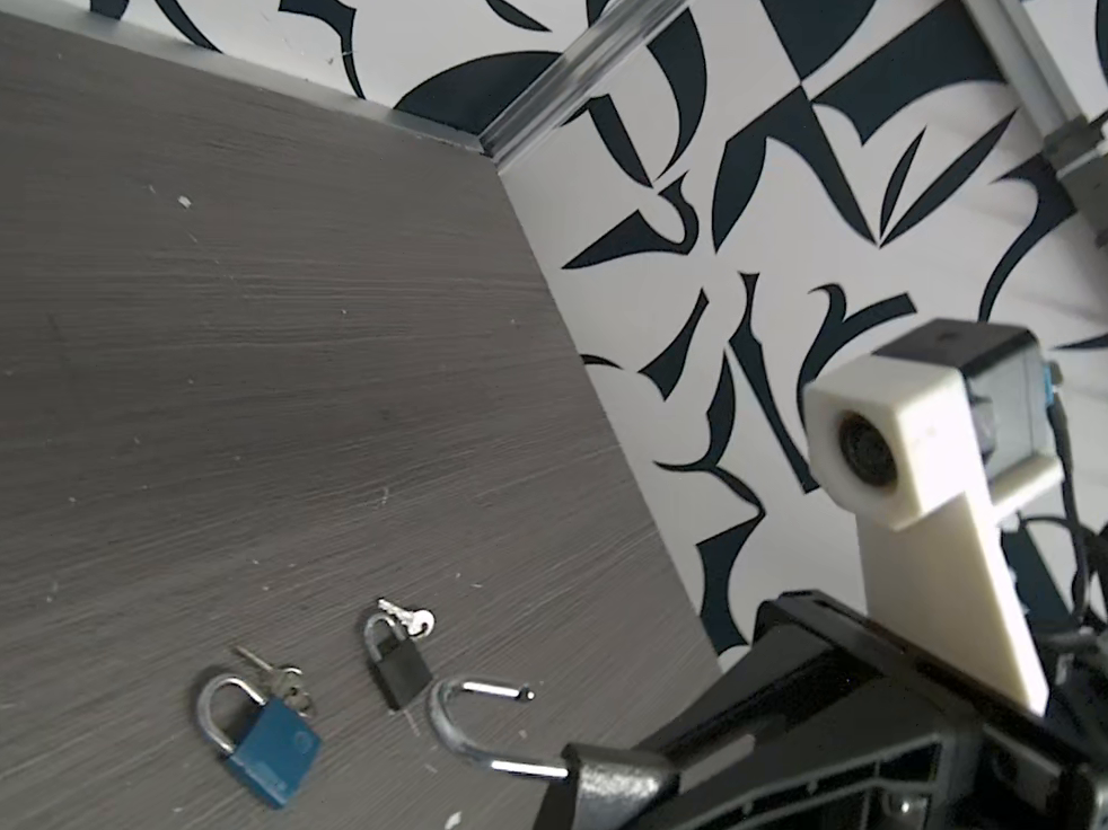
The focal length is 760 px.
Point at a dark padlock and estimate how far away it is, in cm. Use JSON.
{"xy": [616, 785], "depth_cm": 16.3}
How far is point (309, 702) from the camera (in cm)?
39.8
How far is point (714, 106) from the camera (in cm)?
75.1
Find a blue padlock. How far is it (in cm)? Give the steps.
Location: (278, 752)
Opposite edges: (203, 687), (304, 777)
Span in the image = sqrt((304 - 203)**2 + (777 - 687)**2) = 135 px
Physical span ~ 6.4 cm
Depth = focal length * physical span / span in the image = 760 * 6.4 / 135 = 36.0 cm
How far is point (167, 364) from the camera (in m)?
0.417
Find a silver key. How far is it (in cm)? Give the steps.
Location: (278, 677)
Opposite edges: (231, 649), (309, 697)
Span in the image = sqrt((309 - 231)**2 + (697 - 649)**2) = 92 px
Physical span ~ 4.6 cm
Depth = focal length * physical span / span in the image = 760 * 4.6 / 92 = 38.0 cm
